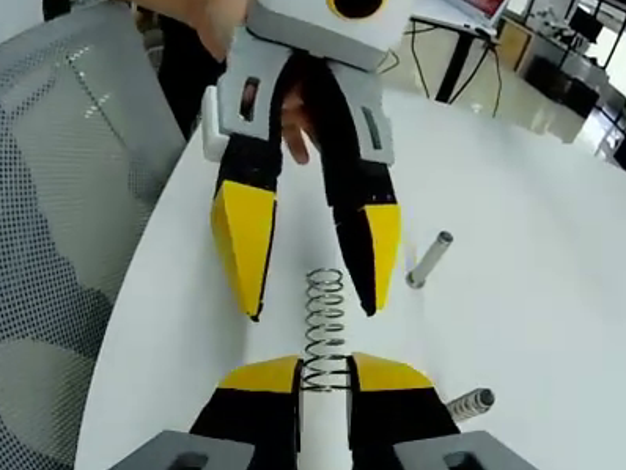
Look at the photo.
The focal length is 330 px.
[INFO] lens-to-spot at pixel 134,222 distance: 26.4 cm
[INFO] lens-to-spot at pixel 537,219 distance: 35.5 cm
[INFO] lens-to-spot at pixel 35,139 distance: 16.7 cm
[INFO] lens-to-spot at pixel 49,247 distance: 18.2 cm
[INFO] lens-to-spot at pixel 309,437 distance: 17.3 cm
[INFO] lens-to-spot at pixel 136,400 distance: 16.5 cm
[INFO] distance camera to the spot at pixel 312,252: 26.5 cm
